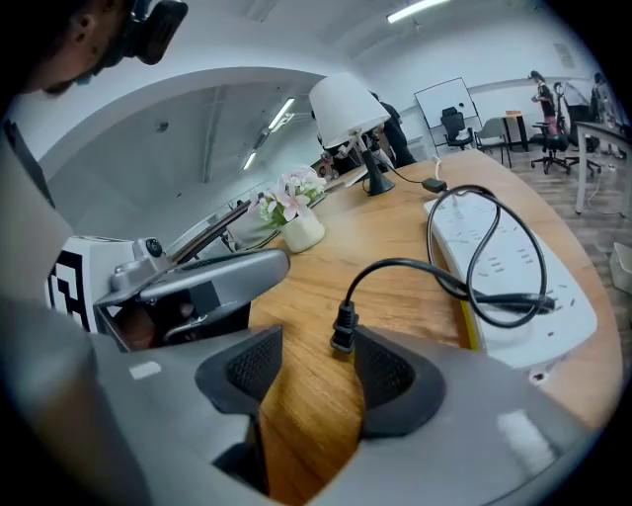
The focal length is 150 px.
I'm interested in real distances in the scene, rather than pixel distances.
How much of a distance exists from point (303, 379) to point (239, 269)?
0.12 metres

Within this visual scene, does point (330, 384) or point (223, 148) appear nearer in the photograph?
point (330, 384)

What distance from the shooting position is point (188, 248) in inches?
25.65

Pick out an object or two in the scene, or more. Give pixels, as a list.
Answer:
- plug (342, 325)

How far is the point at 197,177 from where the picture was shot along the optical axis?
4.01m

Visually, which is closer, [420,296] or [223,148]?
[420,296]

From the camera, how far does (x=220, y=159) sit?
3944 millimetres

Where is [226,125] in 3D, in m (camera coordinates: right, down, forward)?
(-2.101, -3.030, 2.567)

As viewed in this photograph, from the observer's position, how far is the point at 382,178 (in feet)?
1.36

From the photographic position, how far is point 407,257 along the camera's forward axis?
17.0 cm

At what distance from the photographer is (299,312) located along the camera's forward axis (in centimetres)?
19.3

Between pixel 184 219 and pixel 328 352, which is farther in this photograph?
pixel 184 219

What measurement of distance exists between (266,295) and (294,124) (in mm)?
5304

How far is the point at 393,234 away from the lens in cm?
22.3

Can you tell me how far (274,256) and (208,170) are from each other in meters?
5.86

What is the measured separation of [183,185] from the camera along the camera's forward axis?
367.6 centimetres

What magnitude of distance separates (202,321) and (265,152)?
6.34 meters

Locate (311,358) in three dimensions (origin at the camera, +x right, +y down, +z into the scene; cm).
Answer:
(-0.4, 10.4, 13.0)
